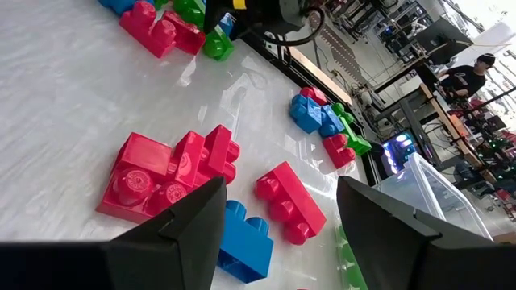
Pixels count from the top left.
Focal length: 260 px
Looking at this shot, are the fingertips on the left side of the blue block located at (305, 109)? (Y/N) Y
In camera-relative terms, what left/right, up/down and forward/back movement carries the blue brick located at (332, 127) to the position of the red two-stud block located at (343, 155)? (Unit: centimetres) 1.5 centimetres to the right / 5.6 centimetres down / 1.7 centimetres back
quick one: in the image, would the blue block located at (305, 109) go down or up to get to the red two-stud block located at (343, 155)? down
